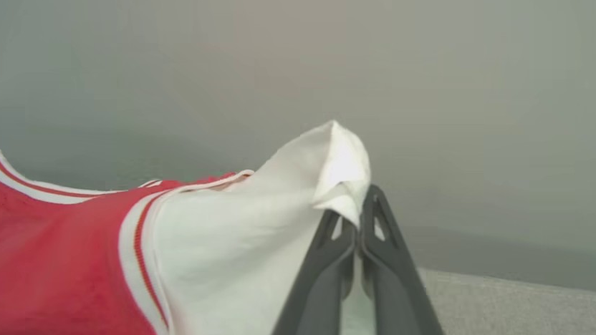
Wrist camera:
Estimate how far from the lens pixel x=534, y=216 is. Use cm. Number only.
38.9
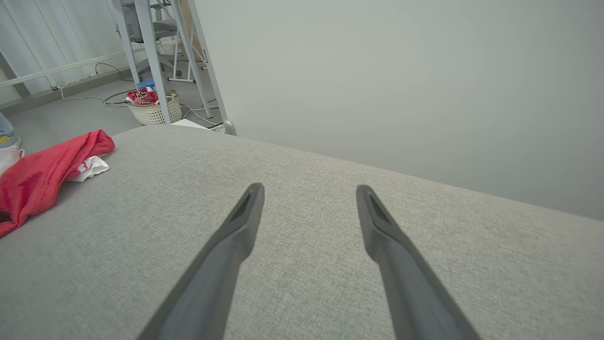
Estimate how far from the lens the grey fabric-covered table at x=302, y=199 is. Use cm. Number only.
25.7
